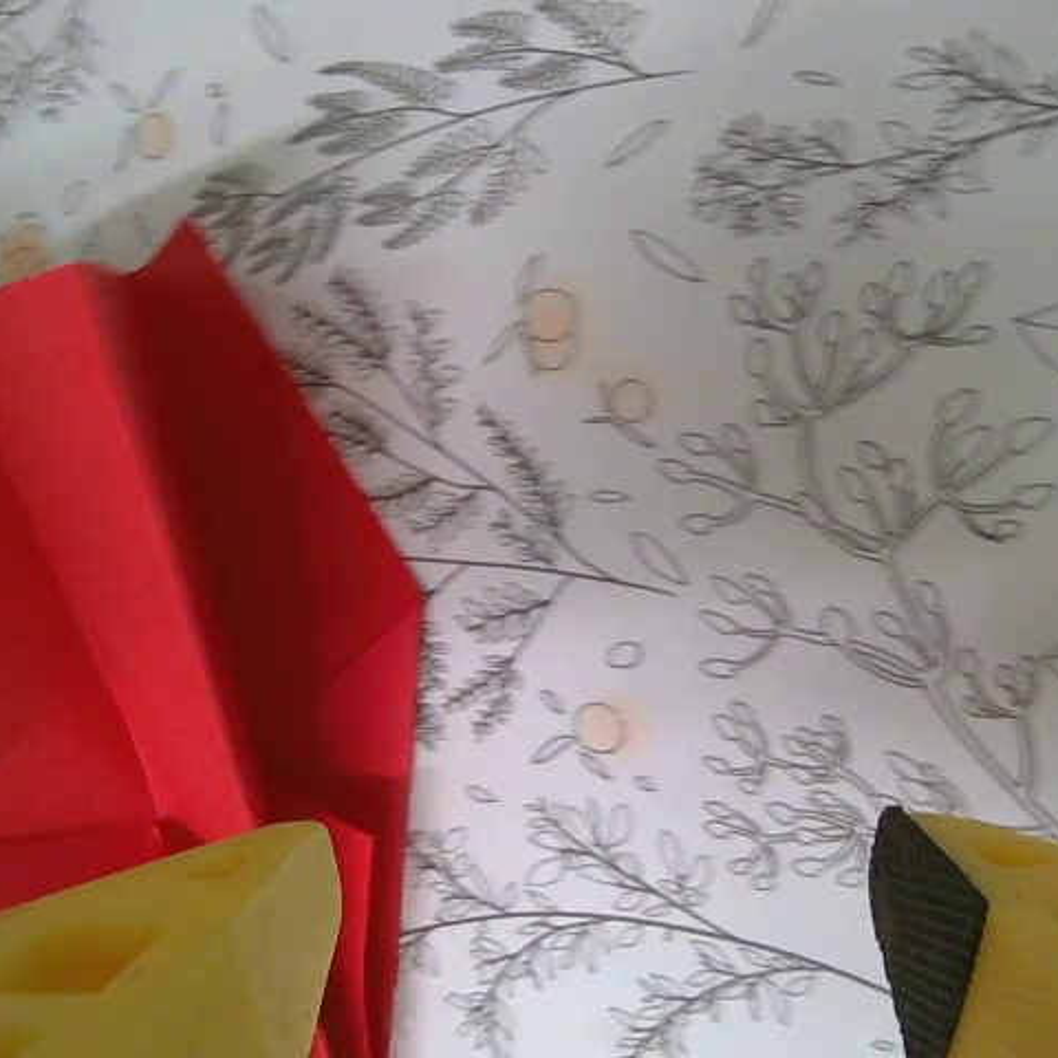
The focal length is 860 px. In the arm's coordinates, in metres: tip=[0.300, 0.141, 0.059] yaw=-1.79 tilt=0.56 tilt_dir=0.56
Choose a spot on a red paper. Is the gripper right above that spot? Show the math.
Red paper: at (155, 607)
Where the gripper would land: (728, 737)
Gap right in the picture ≈ -0.103 m
Gap up in the picture ≈ 0.019 m
Picture right, in the arm's axes = (cos(yaw), sin(yaw)) = (cos(-1.79), sin(-1.79)) = (-0.217, -0.976)
Picture up, in the arm's axes = (-sin(yaw), cos(yaw)) = (0.976, -0.217)
Move = gap right × picture right + gap up × picture up = -0.103 × (-0.217, -0.976) + 0.019 × (0.976, -0.217) = (0.041, 0.096) m
Goal = tip + move = (0.300, 0.141) + (0.041, 0.096) = (0.341, 0.237) m
Distance to move = √(0.041² + 0.096²) = 0.104 m
Lined up (within 0.02 m)? 0.104 ≥ 0.02, so no
